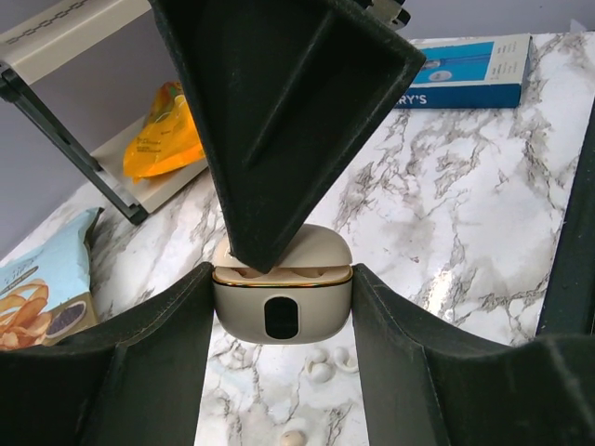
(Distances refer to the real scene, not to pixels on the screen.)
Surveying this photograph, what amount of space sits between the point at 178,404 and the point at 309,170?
0.075 metres

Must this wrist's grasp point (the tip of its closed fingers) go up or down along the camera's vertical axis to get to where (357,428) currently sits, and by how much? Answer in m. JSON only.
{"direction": "down", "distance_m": 0.135}

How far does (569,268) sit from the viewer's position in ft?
0.990

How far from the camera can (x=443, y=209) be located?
0.377 metres

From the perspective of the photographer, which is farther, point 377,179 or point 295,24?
point 377,179

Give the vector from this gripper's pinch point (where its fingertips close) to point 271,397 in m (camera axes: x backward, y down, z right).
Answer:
(-0.162, 0.127, -0.019)

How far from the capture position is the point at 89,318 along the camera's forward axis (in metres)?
0.379

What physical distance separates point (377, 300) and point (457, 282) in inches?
9.97

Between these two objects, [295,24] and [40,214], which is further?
[40,214]

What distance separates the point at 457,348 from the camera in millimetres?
65

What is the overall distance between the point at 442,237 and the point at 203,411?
0.276 metres

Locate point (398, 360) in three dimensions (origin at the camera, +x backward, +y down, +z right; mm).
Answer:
(-76, 28, 21)

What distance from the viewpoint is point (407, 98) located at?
48.3 centimetres

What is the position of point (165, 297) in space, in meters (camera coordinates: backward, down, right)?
(-0.106, 0.021, -0.039)

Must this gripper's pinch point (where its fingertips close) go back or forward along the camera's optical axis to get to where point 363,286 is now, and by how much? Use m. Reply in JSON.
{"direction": "back", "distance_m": 0.030}

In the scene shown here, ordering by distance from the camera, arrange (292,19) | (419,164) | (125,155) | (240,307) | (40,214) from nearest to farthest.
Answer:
(292,19), (240,307), (419,164), (125,155), (40,214)

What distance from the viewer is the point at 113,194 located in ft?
1.662

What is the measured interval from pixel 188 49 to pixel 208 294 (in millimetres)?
79

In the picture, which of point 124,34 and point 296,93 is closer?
point 296,93

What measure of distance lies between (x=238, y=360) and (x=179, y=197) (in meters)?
0.281

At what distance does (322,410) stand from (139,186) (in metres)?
0.406

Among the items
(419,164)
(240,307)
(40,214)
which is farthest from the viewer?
(40,214)

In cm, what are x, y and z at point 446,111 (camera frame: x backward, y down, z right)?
(-47.1, -15.2, 19.1)

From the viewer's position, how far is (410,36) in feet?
2.138

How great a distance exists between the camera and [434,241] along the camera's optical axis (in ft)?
1.174

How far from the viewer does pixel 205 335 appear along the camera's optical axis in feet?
0.415

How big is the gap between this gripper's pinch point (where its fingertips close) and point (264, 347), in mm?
217
